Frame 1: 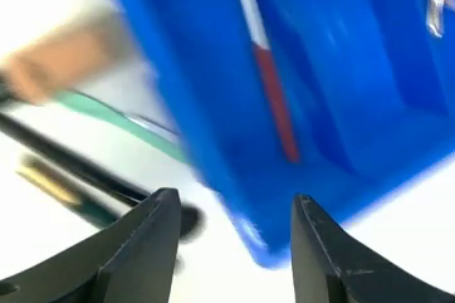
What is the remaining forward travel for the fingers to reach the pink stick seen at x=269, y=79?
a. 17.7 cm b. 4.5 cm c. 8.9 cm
a
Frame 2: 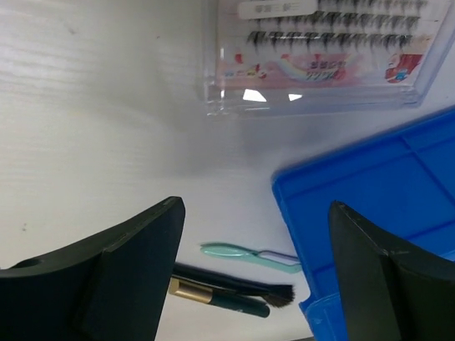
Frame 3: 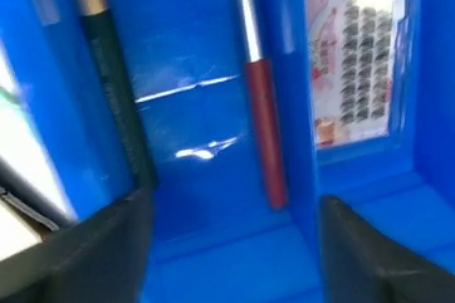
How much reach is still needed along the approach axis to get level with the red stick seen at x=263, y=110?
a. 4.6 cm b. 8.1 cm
b
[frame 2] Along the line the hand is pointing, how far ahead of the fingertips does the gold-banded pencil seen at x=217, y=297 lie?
1.4 cm
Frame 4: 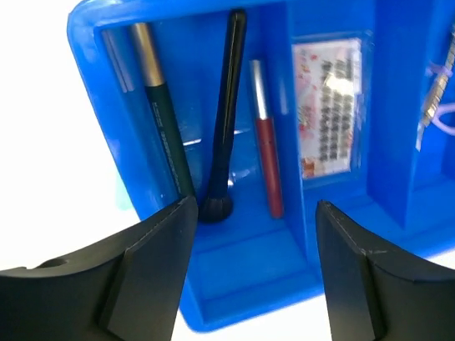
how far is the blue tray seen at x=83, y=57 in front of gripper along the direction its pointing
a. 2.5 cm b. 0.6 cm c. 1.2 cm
a
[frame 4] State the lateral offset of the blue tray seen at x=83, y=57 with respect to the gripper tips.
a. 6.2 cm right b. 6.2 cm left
b
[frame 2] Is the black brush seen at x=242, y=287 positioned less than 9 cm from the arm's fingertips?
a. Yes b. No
b
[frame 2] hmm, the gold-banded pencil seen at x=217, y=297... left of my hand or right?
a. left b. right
a
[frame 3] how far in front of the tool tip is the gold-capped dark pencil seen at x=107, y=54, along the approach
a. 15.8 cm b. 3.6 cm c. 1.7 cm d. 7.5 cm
d
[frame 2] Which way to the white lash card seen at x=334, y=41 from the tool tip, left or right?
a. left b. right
b
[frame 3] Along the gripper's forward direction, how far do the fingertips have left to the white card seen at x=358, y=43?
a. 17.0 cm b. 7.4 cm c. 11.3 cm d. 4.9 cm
c
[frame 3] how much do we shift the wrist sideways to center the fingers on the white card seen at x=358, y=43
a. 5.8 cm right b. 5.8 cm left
a
